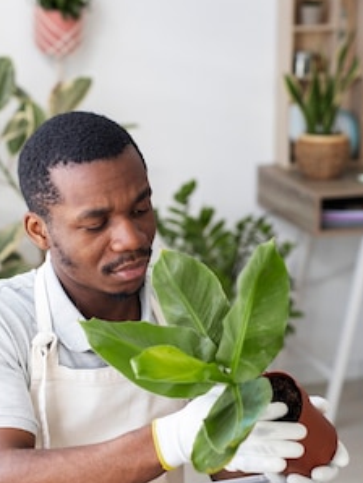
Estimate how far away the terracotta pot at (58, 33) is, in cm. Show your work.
Edges: (58, 11), (58, 61)
Real size ~ 14.6 cm
Size in pixels = 61 - 11 = 50 px
Focal length ~ 1260 px
Distance from the camera = focal length * real size / size in pixels = 1260 * 14.6 / 50 = 367.9 cm
